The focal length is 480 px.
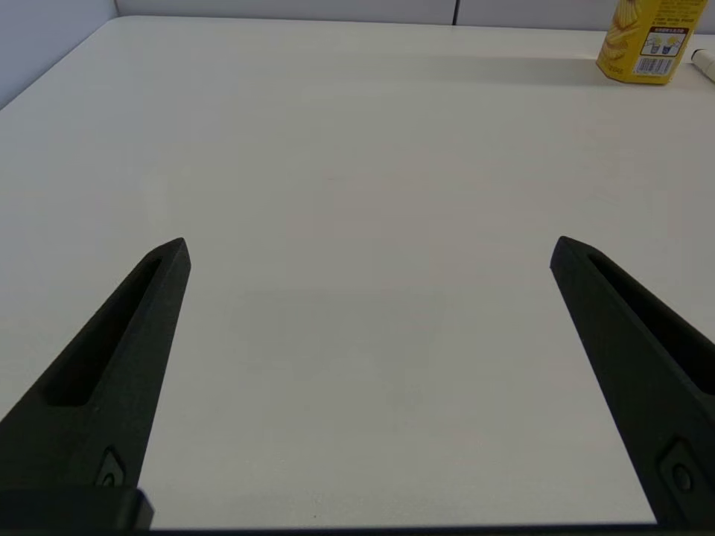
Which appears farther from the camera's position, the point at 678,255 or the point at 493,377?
the point at 678,255

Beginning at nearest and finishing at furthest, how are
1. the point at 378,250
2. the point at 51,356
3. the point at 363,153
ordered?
the point at 51,356 < the point at 378,250 < the point at 363,153

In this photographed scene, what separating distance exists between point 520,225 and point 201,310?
19.4cm

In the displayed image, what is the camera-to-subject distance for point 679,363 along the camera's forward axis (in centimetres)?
8.4

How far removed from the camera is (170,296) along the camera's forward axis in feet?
0.341

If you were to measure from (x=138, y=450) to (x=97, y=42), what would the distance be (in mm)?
570

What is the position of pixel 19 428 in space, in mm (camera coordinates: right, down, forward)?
(-48, 23, 66)

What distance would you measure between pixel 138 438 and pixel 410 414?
0.434 feet

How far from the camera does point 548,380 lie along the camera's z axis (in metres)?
0.213

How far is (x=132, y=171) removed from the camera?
1.074 feet

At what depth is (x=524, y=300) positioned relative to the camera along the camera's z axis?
0.819 feet

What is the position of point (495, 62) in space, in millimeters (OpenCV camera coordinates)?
(143, -213, 504)

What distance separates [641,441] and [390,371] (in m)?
0.133

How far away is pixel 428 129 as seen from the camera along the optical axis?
0.388 meters

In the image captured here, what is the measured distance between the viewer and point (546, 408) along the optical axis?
20.2 centimetres

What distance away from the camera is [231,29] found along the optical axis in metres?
0.557

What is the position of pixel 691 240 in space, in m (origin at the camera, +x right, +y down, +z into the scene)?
(0.201, -0.017, 0.294)

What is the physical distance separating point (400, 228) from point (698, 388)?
0.727 feet

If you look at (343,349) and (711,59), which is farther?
(711,59)

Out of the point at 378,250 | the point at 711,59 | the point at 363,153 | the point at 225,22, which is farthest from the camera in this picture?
the point at 225,22

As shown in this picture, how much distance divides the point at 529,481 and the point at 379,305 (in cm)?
10.3

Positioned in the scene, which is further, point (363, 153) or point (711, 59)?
point (711, 59)

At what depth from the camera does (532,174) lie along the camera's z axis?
1.124 feet
